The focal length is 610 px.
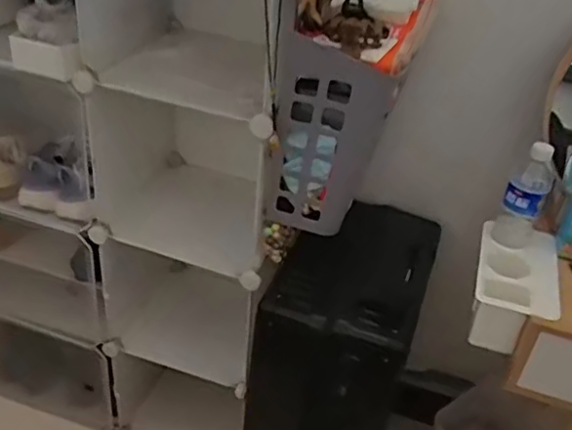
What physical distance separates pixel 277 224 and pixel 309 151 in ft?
0.565

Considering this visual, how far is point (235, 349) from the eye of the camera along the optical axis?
132.8 centimetres

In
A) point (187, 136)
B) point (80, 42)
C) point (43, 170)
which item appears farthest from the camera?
point (187, 136)

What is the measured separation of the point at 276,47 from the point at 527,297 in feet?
1.758

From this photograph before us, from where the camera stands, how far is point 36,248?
1.245m

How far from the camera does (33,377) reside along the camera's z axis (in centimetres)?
150.2

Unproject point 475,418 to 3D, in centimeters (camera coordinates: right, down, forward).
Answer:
(41.3, 44.3, 133.4)

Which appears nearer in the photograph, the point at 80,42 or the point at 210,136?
the point at 80,42

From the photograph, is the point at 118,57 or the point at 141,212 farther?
the point at 141,212

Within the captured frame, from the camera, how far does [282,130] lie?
959 mm

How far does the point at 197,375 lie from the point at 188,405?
0.112m

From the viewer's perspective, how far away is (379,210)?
53.86 inches

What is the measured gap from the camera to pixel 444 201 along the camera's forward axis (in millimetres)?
1199

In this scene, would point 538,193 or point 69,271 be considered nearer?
point 538,193

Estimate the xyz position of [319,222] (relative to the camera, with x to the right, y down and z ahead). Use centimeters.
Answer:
(5.8, 1.3, 105.3)

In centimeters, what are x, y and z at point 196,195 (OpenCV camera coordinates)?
(-20.6, -4.4, 141.7)

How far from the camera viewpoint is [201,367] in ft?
4.373

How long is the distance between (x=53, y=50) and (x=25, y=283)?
0.565 metres

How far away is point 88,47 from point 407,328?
0.685 m

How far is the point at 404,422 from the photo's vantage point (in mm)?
1550

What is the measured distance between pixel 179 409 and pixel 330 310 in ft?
1.902

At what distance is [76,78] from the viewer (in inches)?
38.75

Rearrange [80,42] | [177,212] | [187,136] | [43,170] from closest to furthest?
[80,42]
[43,170]
[187,136]
[177,212]
